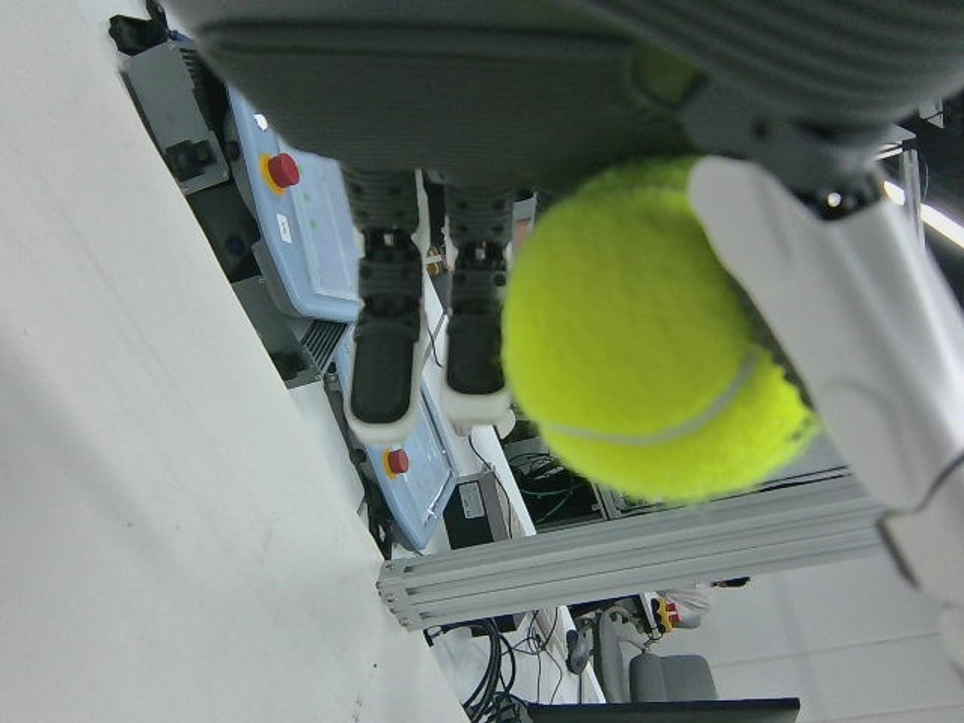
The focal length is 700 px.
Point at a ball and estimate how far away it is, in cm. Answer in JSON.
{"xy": [648, 383], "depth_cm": 10.0}
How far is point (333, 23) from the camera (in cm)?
7.8
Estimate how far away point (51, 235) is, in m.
0.392
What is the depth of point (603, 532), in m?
0.593
